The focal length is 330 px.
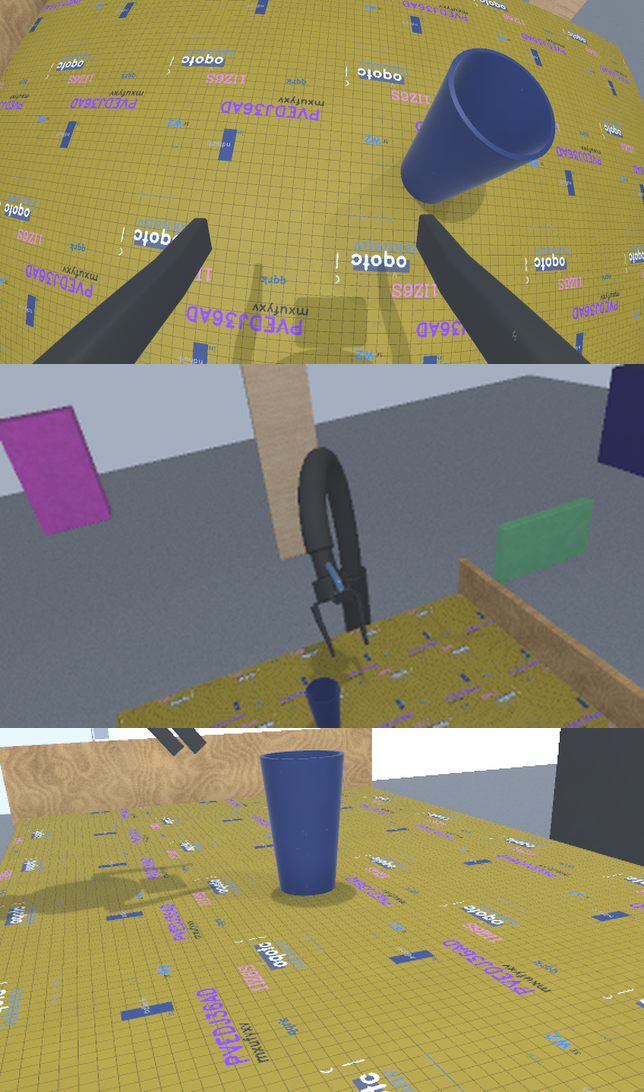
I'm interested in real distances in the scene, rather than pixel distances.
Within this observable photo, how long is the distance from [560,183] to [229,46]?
35.3 centimetres

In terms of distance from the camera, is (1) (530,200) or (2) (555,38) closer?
(1) (530,200)

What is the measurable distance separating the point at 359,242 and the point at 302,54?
0.581ft

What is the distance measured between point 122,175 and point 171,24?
0.171 metres

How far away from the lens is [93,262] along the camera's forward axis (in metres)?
0.207

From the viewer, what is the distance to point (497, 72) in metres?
0.169

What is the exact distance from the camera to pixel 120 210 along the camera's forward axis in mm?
223

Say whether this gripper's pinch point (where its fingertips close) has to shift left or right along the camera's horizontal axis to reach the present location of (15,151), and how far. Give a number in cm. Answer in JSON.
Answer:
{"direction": "left", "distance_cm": 31.2}

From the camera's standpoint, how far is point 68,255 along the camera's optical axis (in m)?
0.205

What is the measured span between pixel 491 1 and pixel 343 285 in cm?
40.2

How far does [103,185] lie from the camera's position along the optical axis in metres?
0.228

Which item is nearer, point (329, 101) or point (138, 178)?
point (138, 178)

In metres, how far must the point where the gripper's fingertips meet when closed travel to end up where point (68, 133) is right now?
0.275

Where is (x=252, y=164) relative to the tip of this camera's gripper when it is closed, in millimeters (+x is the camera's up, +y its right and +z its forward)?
(33, -50, 130)

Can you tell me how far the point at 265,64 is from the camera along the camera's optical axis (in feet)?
0.912

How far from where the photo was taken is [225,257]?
0.723ft

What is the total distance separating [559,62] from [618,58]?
0.212m

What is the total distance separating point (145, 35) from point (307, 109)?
19.7 centimetres

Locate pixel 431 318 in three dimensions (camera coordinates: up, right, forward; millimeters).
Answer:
(-101, 81, 217)

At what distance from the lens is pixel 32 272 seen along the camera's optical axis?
0.196 m

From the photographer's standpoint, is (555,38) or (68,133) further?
(555,38)

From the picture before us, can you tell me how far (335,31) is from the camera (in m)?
0.298

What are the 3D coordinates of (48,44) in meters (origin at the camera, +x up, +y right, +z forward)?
(0.170, -0.338, 0.274)

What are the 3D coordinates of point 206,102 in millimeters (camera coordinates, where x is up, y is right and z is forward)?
(68, -98, 260)
